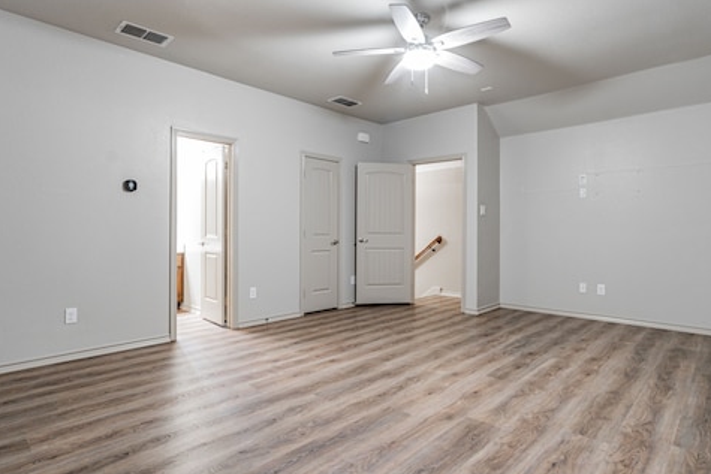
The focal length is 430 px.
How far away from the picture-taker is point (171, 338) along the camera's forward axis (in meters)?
4.05

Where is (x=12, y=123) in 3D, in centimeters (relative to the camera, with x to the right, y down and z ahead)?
(-257, -85, 311)

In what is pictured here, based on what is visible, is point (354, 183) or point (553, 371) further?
point (354, 183)

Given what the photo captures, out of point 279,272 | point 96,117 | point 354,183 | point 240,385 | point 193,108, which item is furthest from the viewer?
point 354,183

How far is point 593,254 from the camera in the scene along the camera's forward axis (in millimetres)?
5253

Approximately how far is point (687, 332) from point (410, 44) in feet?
13.8

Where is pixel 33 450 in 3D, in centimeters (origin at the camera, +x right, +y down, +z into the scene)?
(-158, 105, 206)

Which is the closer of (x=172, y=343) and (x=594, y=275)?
(x=172, y=343)

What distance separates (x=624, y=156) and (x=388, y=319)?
3.34m

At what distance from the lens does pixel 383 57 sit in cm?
389

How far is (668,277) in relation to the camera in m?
4.75

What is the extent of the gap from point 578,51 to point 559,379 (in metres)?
2.78

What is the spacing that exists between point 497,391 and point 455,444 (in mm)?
848

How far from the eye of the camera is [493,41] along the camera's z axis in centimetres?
359

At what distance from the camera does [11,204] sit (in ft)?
10.2

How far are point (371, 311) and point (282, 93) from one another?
2.96m

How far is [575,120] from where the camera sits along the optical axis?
5.26 metres

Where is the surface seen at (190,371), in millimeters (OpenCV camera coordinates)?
(-1263, 1029, 3239)

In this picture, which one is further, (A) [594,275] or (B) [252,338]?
(A) [594,275]

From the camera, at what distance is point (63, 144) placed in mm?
3361

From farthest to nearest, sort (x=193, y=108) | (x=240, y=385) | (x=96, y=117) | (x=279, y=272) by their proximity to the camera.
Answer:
1. (x=279, y=272)
2. (x=193, y=108)
3. (x=96, y=117)
4. (x=240, y=385)

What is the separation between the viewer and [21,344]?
3.16 m

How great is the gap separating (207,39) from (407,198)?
3457mm
